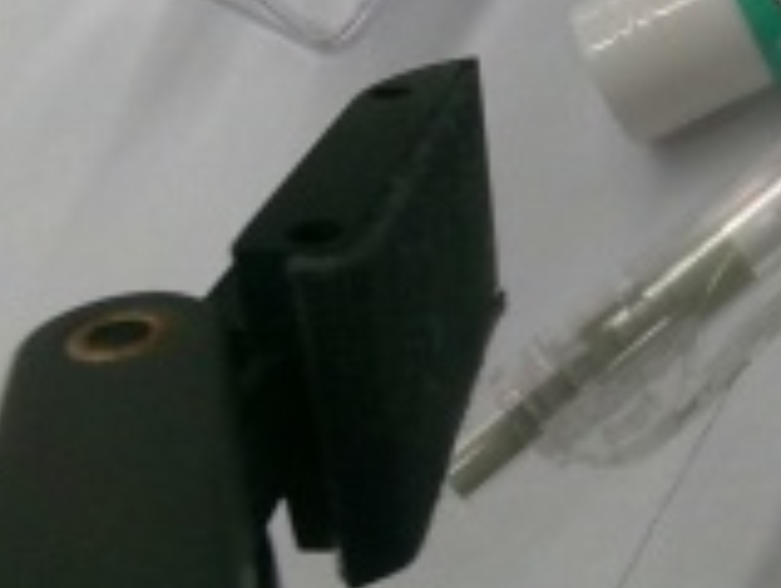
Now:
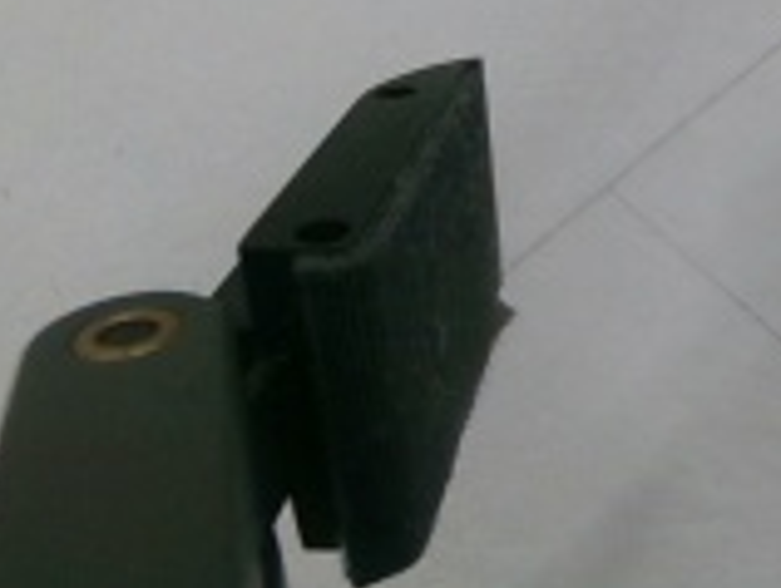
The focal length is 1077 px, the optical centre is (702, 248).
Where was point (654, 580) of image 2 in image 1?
out of view
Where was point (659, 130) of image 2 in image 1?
out of view
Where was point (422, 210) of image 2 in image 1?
on the gripper
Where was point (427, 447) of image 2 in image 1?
on the gripper
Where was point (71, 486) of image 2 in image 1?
on the gripper
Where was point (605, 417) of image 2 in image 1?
out of view
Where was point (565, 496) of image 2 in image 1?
out of view
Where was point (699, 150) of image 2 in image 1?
out of view
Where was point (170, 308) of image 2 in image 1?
on the gripper
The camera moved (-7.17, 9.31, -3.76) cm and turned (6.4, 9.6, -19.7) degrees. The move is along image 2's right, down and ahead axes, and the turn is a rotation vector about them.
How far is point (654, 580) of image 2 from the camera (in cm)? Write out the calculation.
Same point in image 1: out of view, so can't triangulate
Depth by eye ≈ 14.5 cm
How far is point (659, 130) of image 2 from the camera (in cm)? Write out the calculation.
Same point in image 1: out of view, so can't triangulate
Depth by eye ≈ 18.1 cm
